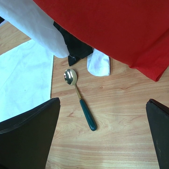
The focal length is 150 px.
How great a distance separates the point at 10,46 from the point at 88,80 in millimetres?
496

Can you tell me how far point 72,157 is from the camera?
1.205ft

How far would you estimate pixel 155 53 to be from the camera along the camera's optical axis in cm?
29.5

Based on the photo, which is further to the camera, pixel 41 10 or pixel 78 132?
pixel 78 132

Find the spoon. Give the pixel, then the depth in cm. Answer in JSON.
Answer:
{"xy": [81, 101], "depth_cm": 38.0}

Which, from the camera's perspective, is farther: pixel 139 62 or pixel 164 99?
pixel 139 62

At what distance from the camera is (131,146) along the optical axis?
288 millimetres

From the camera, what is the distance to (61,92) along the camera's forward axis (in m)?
0.444

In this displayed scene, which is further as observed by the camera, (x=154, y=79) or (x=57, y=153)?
(x=57, y=153)

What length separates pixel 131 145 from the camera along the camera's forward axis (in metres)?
0.289

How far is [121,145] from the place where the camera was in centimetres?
30.1

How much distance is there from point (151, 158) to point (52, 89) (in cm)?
32.5

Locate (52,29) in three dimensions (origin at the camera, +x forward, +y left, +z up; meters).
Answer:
(0.320, 0.065, 0.112)

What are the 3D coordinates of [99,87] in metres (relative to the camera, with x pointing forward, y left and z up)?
(0.368, -0.038, -0.006)

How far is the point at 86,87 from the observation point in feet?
1.289

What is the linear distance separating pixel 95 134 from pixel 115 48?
207 mm

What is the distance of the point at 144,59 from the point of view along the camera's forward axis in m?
0.304

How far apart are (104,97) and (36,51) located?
0.349m
